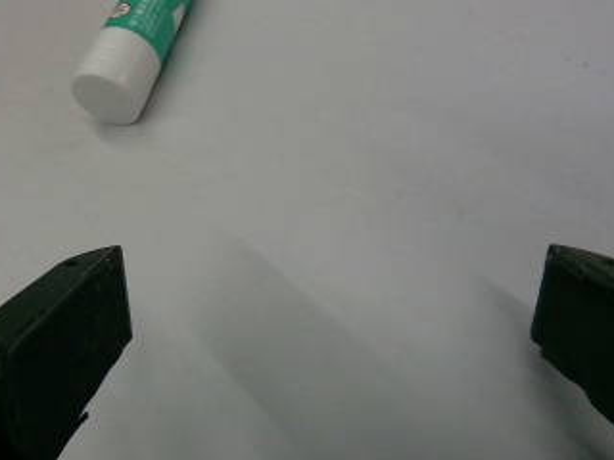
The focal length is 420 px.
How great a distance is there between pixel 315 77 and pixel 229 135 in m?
0.041

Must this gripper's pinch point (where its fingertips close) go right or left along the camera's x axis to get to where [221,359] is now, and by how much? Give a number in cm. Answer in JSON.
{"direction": "left", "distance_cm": 2.8}

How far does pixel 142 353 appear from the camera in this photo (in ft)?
0.378

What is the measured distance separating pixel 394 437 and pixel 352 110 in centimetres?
10.6

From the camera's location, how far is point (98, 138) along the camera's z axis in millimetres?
161

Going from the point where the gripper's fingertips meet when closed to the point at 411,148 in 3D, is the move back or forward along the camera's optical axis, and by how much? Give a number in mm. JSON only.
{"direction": "forward", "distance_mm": 25}

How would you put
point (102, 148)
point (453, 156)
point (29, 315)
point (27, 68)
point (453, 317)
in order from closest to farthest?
point (29, 315) < point (453, 317) < point (453, 156) < point (102, 148) < point (27, 68)

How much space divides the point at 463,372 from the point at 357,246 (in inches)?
1.70

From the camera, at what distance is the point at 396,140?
5.53 inches

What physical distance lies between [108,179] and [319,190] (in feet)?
0.258

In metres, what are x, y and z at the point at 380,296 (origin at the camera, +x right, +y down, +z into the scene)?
(0.020, 0.018, 0.115)

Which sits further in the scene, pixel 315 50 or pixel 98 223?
pixel 315 50

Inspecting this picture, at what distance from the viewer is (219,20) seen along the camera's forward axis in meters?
0.189

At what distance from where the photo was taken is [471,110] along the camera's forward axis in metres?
0.142

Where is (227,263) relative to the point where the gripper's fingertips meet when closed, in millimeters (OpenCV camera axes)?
(-29, 2, 13)

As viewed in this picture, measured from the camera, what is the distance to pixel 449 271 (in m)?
0.116

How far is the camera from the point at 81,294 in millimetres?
71

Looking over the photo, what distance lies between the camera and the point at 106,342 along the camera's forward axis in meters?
0.078

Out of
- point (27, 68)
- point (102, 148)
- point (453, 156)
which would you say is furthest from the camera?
point (27, 68)

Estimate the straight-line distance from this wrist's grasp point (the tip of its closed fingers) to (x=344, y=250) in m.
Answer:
0.013

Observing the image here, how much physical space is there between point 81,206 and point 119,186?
0.015m

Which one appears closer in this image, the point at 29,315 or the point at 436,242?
the point at 29,315

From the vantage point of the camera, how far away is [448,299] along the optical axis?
112mm

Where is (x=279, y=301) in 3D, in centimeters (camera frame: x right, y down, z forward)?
(-0.8, 2.0, 11.8)

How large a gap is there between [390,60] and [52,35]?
0.169 meters

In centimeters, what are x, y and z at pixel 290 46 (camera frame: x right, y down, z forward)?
(-0.7, -7.6, 17.2)

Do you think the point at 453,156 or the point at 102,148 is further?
the point at 102,148
